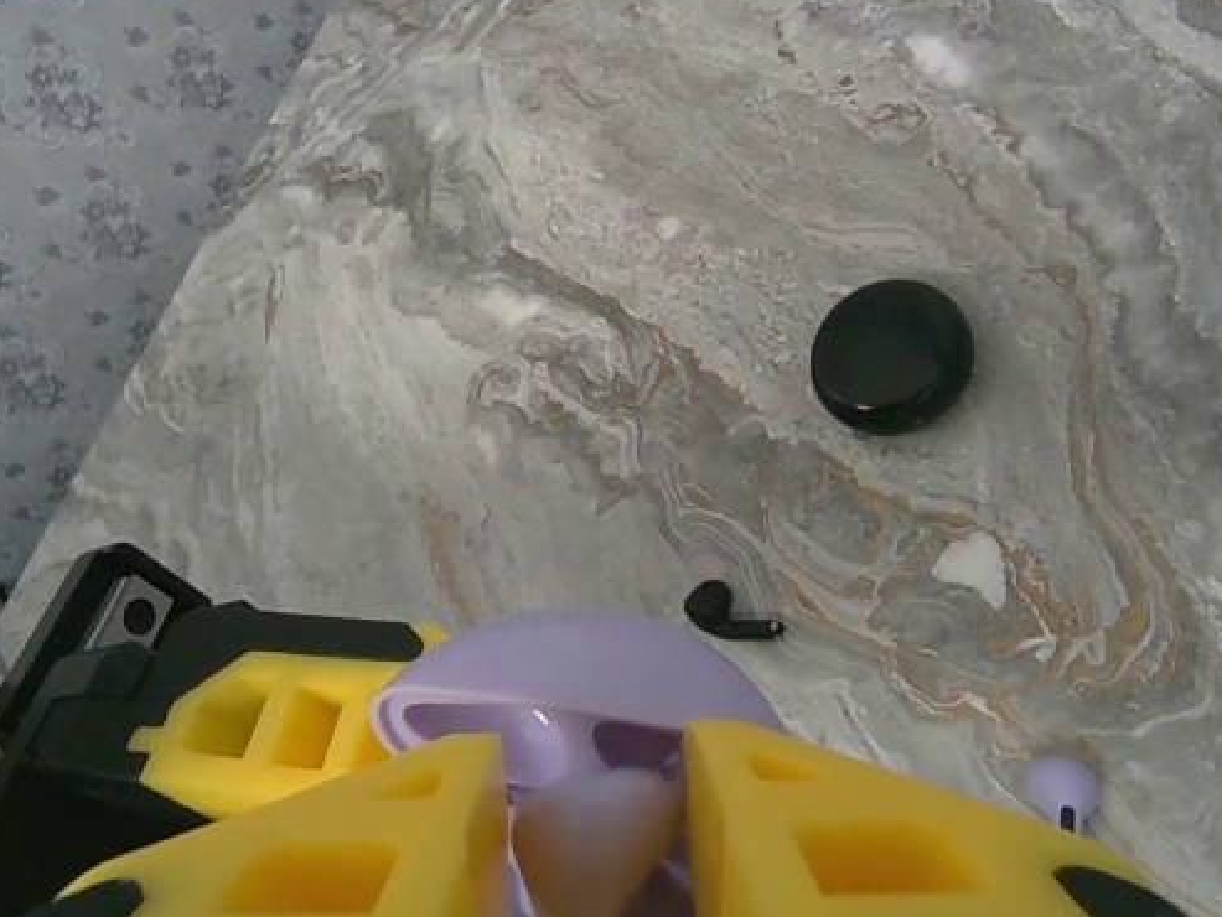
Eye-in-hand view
If this photo were printed on thin paper and viewed from the printed side, on which side would the black case seen at <891, 355> be: right or left?
A. left
B. right
B. right
Suppose someone pokes the black case seen at <891, 355> so it slides right in the picture; does it go toward the centre or away from the centre of the frame?
A. away from the centre
B. toward the centre
A. away from the centre
